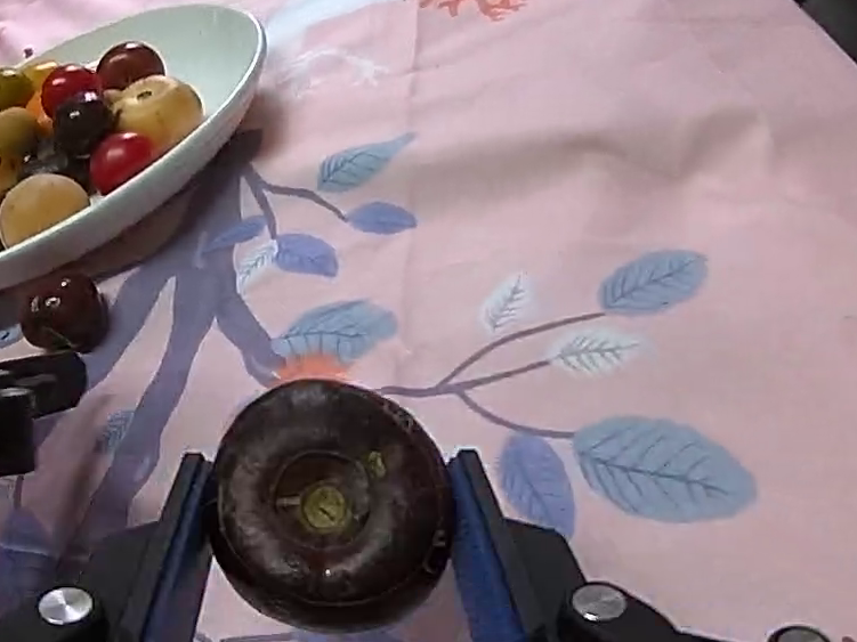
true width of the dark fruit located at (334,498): 1.5 inches
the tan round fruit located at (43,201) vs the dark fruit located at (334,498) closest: the dark fruit
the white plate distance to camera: 15.6 inches
